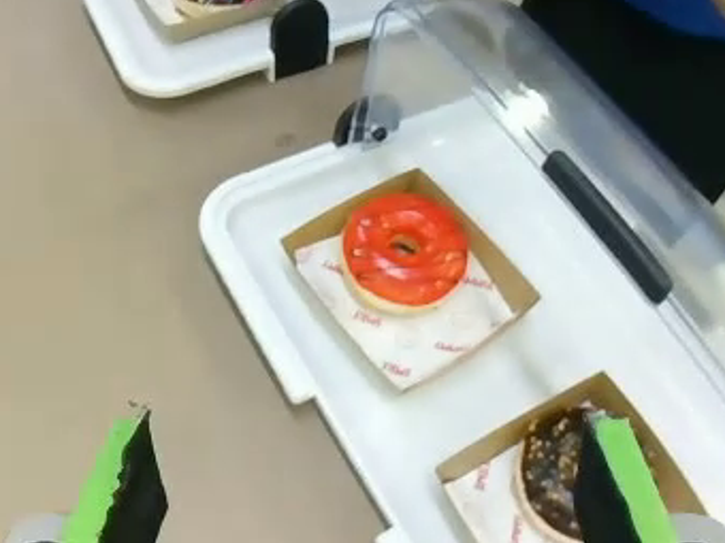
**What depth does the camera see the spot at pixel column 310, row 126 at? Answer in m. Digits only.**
0.641

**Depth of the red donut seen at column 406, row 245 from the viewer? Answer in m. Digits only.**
0.557

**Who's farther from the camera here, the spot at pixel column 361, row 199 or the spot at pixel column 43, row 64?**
spot at pixel column 43, row 64

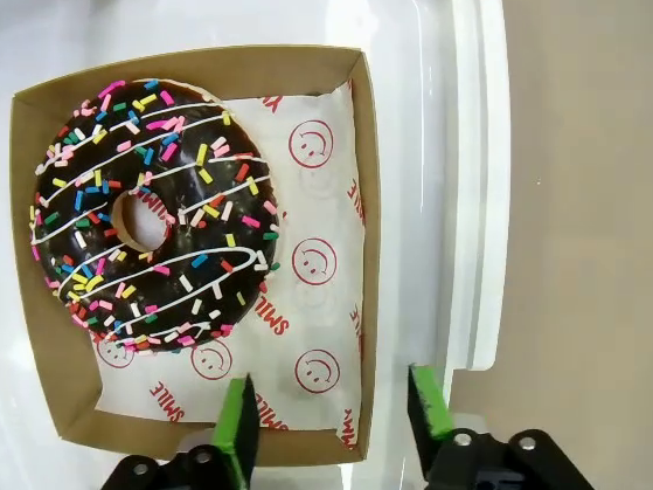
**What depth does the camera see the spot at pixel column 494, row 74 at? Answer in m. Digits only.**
0.131

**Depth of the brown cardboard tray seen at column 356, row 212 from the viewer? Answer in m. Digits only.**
0.157

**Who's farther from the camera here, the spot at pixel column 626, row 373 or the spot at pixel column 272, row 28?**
spot at pixel column 626, row 373

